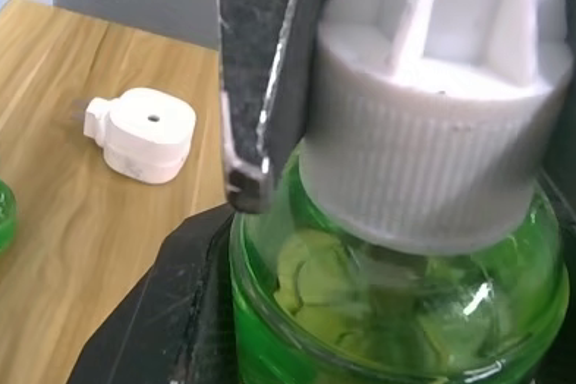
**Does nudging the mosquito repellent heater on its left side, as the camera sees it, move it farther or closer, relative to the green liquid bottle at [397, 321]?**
Closer

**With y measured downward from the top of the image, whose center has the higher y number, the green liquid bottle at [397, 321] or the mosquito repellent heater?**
The green liquid bottle

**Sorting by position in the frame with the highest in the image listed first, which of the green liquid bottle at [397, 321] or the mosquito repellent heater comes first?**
The mosquito repellent heater

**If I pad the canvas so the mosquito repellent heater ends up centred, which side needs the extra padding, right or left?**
Left

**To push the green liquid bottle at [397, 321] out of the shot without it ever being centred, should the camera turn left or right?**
Left

